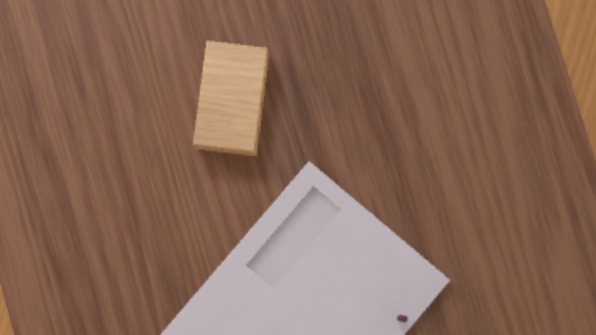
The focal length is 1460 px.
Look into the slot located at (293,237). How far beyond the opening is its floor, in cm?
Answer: 0.5
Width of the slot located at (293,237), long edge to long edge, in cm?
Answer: 2.3
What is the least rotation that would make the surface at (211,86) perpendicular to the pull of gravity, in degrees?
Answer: 0
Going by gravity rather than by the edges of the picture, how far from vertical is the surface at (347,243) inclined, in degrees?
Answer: 90
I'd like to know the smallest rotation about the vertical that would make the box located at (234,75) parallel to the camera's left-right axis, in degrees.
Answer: 83
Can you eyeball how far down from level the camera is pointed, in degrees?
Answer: 84
